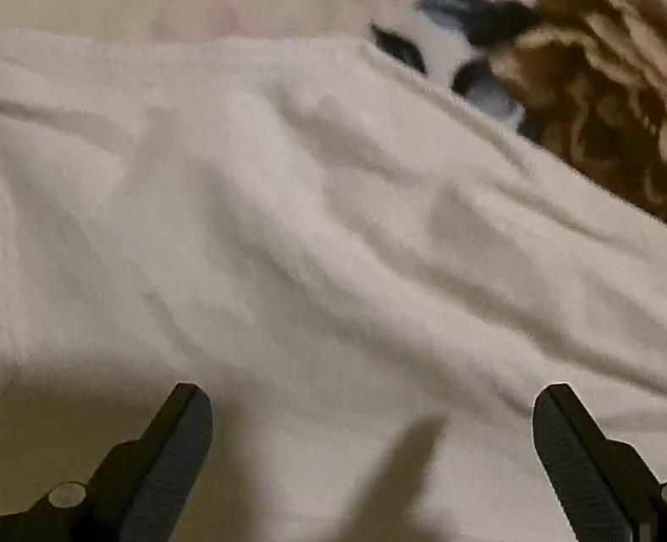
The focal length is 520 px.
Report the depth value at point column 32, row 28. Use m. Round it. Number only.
0.18

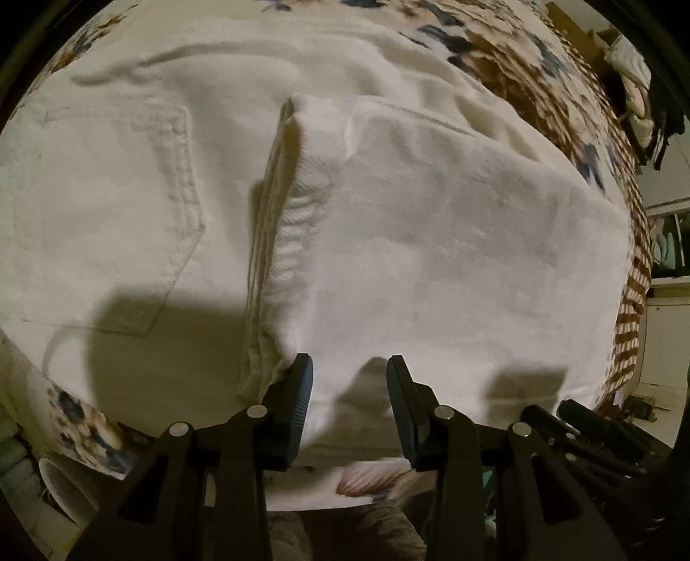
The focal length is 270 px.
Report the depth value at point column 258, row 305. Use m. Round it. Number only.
0.11

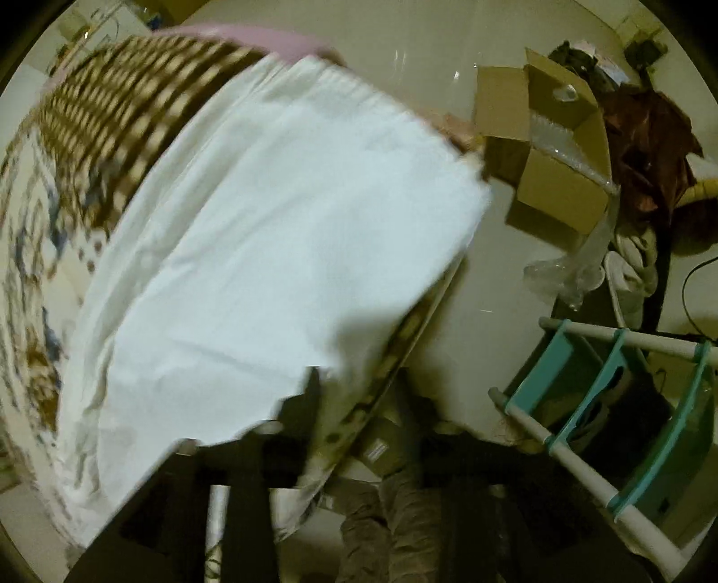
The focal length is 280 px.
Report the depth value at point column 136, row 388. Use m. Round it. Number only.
0.16

